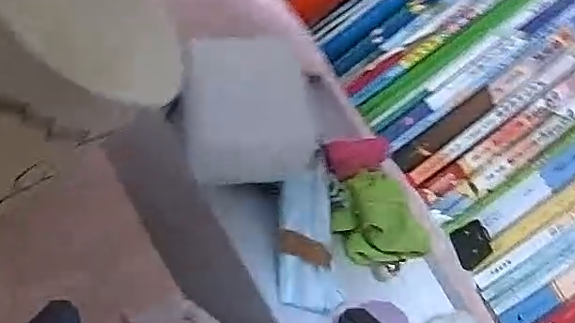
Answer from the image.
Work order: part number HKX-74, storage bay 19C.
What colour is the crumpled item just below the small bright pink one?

The crumpled item is green.

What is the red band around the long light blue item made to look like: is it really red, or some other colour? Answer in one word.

Brown

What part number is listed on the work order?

The part number listed is HKX-74.

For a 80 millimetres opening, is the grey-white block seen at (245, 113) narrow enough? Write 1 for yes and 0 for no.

1

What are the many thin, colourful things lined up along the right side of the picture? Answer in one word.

Books

